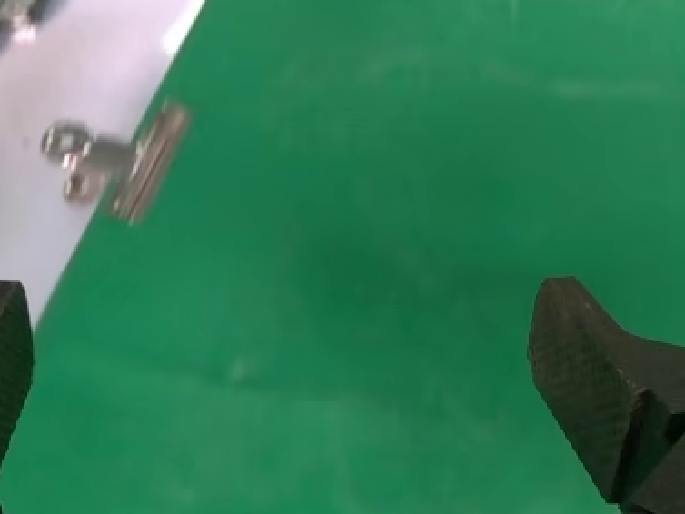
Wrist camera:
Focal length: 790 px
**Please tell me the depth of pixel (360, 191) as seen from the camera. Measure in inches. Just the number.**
14.5

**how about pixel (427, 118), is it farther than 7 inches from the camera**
Yep

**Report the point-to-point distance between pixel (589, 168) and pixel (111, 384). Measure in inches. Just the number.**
9.0

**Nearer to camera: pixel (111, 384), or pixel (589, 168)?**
pixel (111, 384)

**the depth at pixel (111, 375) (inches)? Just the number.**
12.4

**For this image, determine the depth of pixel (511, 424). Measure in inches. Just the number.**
11.8

